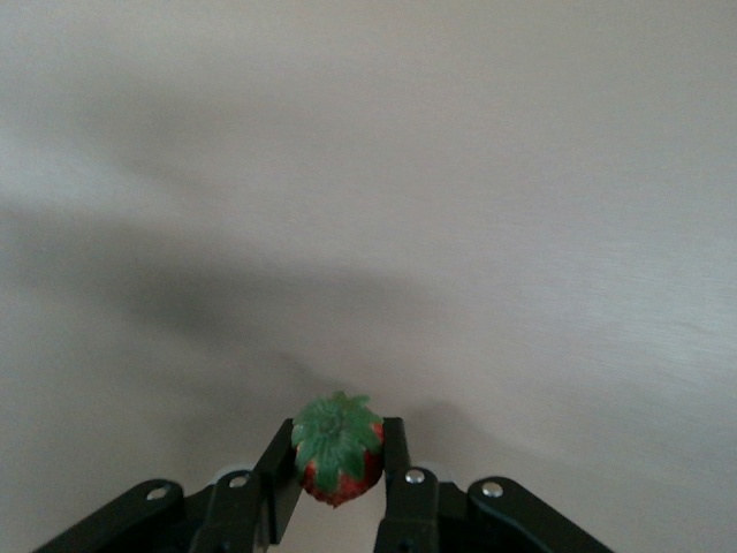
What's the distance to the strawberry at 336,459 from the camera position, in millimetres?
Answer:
116 mm.
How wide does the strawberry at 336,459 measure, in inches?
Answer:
1.0 in.
